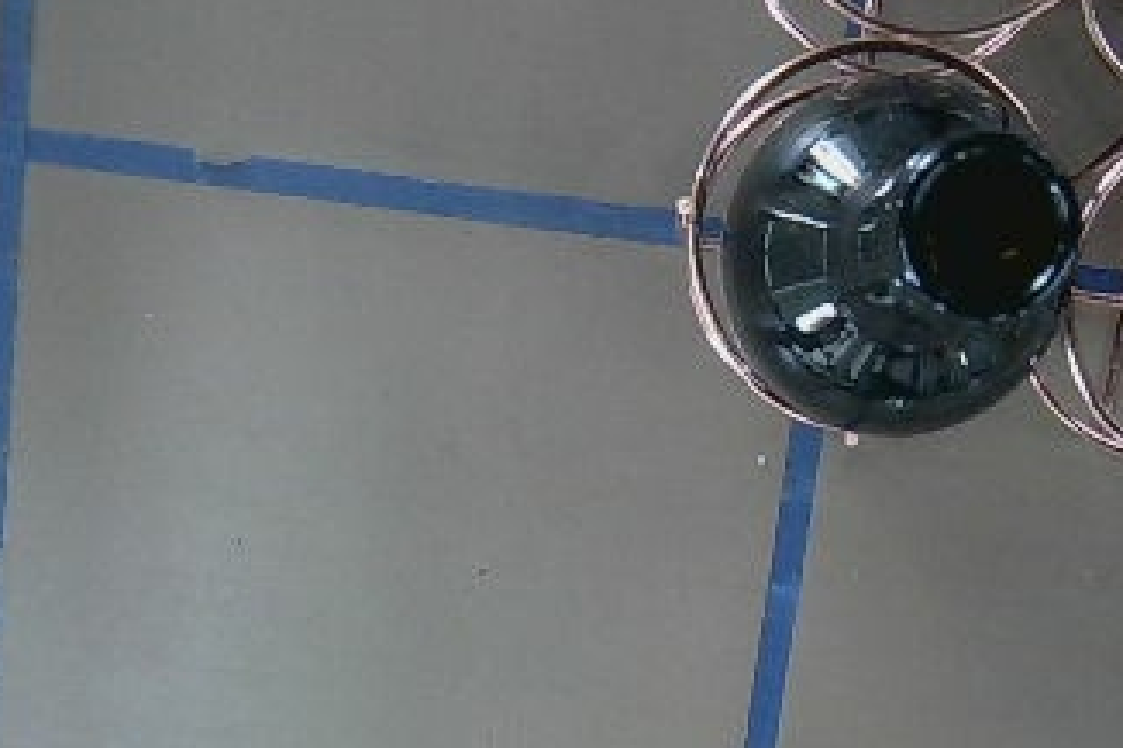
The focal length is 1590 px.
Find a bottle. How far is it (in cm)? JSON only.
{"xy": [904, 229], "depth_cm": 22.3}
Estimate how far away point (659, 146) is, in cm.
46.7
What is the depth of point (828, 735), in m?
0.500
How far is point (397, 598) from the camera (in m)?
0.493
